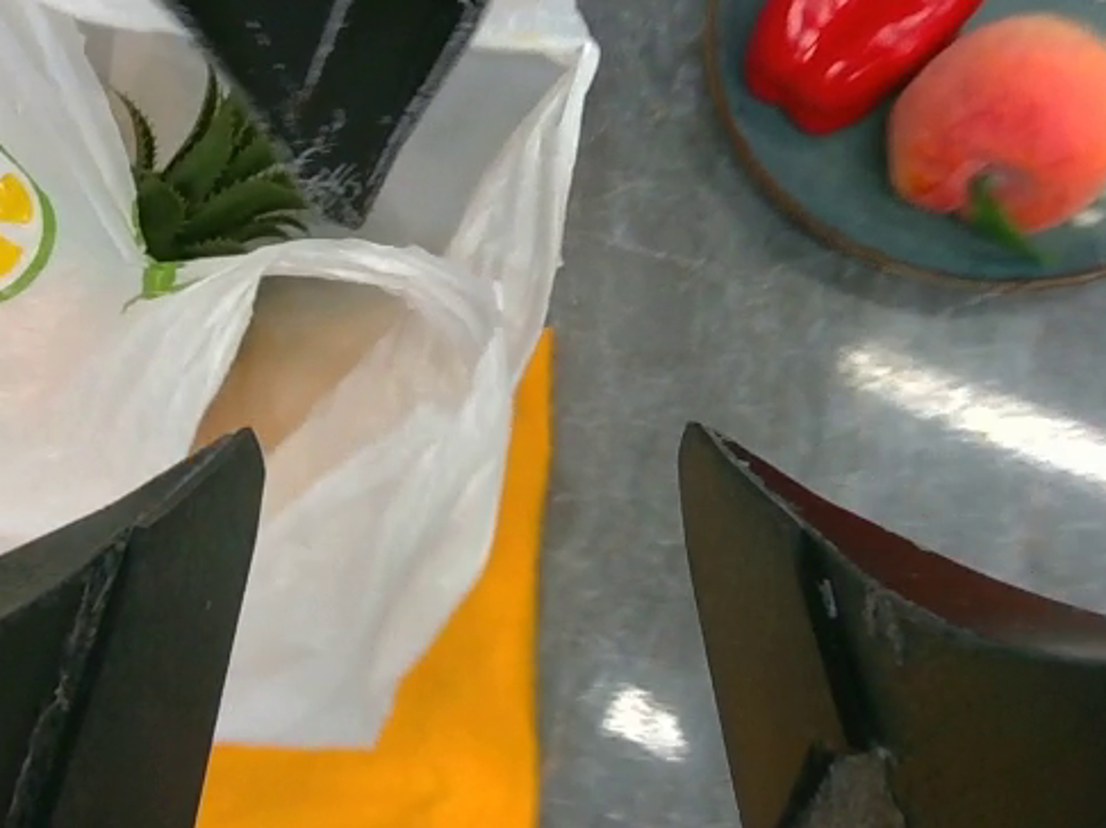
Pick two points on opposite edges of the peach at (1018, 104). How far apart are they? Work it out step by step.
Real size: about 6.0 cm
Edge pixels: (998, 199), (1038, 15)
Apparent size = sqrt((1038 - 998)^2 + (199 - 15)^2) = 188 px
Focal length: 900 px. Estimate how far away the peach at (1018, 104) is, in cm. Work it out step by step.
Distance from the camera = focal length * real size / apparent size = 900 * 6.0 / 188 = 28.7 cm
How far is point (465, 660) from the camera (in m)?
0.35
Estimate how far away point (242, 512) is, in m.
0.14
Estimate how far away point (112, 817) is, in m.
0.09
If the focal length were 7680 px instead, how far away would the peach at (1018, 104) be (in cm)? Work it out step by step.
Distance from the camera = focal length * real size / apparent size = 7680 * 6.0 / 188 = 245.1 cm
